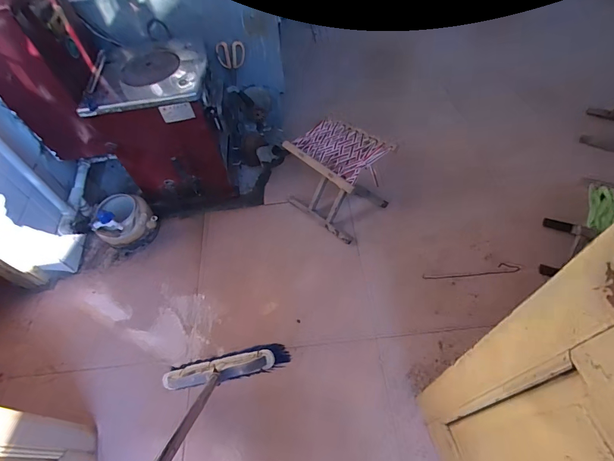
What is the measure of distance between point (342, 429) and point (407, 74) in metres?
1.490

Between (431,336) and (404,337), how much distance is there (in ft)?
0.285

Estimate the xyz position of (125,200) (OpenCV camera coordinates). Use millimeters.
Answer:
(-674, -111, 1308)

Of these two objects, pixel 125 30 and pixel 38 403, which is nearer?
pixel 38 403

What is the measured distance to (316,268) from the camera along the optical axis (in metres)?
1.409

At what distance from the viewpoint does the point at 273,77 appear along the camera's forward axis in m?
1.589

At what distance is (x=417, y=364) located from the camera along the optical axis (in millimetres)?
1119

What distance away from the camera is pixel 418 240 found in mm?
1410

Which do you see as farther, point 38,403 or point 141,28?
point 141,28

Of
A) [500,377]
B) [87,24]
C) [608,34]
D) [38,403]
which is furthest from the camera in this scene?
[608,34]

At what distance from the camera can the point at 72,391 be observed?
1.171 meters

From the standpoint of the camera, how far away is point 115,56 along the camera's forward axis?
133.9 centimetres

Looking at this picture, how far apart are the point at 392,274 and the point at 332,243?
26.1 centimetres

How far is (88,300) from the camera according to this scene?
1284 mm

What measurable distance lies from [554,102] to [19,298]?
2527 mm

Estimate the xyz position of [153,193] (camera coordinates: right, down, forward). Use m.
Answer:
(-0.687, -0.165, 1.572)

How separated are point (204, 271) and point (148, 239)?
303mm

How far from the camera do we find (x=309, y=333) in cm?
121.3

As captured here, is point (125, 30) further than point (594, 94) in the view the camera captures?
No

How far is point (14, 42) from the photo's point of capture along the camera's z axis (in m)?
1.137

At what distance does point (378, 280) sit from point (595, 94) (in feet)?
4.435

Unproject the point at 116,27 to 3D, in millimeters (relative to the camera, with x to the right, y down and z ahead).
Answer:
(-737, -784, 1358)

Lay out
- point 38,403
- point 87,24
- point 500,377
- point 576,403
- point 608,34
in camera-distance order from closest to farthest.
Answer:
point 576,403
point 500,377
point 38,403
point 87,24
point 608,34
